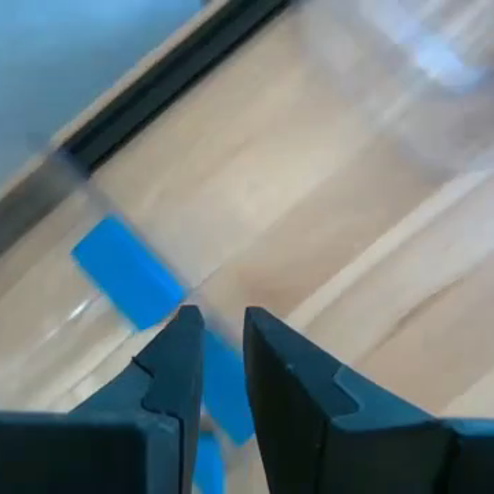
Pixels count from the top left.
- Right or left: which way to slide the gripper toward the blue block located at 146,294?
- Left, judging by the image.
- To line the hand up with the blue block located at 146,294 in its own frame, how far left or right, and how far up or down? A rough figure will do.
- Shift 3 centimeters left and 5 centimeters down.
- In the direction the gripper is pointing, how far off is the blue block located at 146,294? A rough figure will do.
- 13 centimeters forward.
